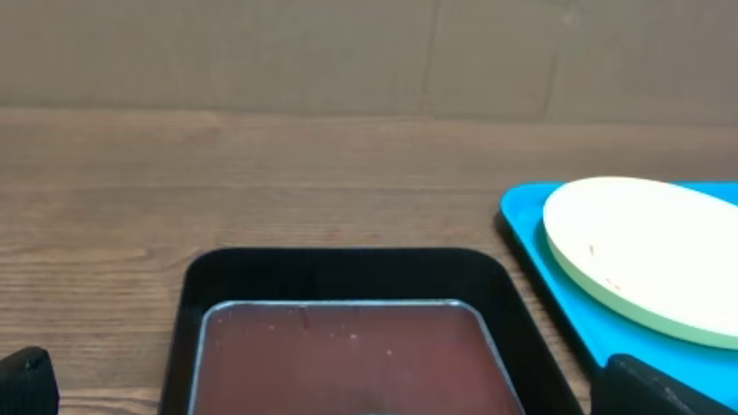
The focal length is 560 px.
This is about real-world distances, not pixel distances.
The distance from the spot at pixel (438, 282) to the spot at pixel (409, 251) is 3.1 cm.
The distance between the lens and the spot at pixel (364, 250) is 34.0 cm.
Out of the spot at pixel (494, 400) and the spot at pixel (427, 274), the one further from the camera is the spot at pixel (427, 274).
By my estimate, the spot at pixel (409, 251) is 34.4 cm from the camera.
